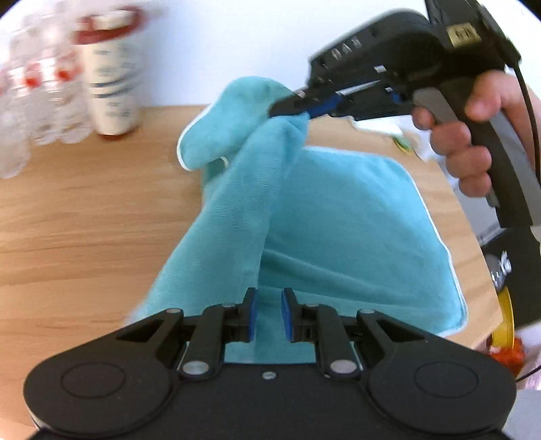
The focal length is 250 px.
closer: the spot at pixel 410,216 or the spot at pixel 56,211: the spot at pixel 56,211
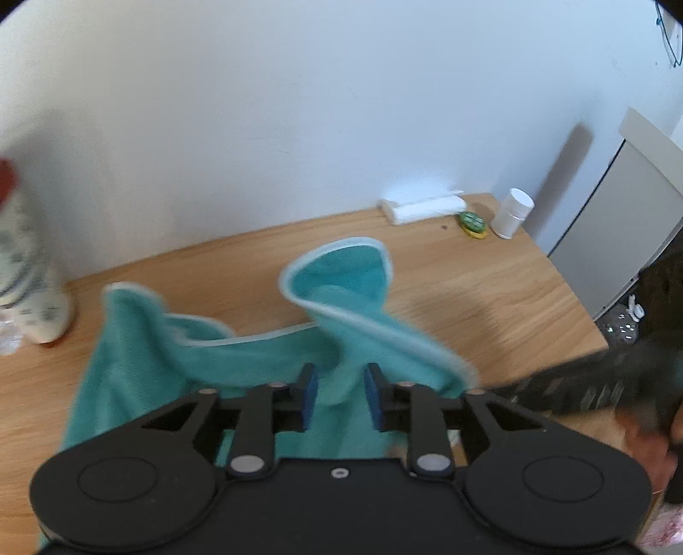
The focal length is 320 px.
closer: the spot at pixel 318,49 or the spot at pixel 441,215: the spot at pixel 318,49
